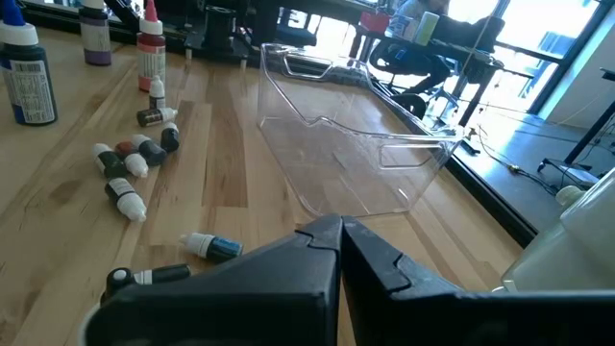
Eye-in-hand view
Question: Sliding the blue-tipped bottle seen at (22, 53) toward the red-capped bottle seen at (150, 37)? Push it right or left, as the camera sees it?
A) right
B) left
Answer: A

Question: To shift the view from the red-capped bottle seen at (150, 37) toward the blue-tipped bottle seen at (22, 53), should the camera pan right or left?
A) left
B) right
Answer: A

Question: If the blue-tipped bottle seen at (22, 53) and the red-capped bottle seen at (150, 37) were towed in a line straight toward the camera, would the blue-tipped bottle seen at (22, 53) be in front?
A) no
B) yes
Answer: B

